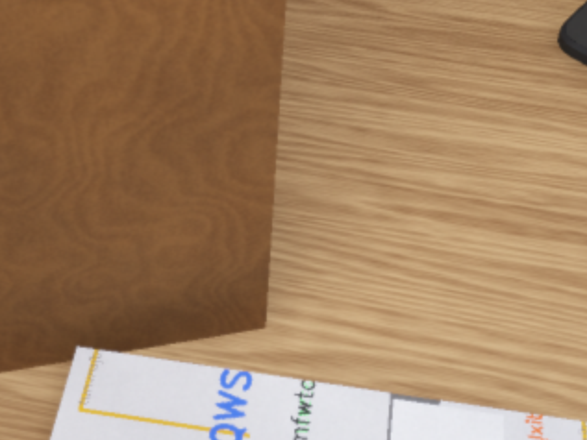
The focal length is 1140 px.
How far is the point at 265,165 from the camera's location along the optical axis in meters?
0.317

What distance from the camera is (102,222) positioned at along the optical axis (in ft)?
1.049

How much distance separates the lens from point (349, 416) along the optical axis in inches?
13.44

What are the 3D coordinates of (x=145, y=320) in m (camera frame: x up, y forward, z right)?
(-0.032, 0.364, -0.047)

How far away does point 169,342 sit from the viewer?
37.8 centimetres

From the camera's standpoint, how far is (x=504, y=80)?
463 mm

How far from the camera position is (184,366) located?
348 millimetres

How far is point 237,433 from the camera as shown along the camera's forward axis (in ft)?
1.102

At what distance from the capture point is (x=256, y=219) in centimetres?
33.5

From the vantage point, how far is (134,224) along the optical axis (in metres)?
0.324
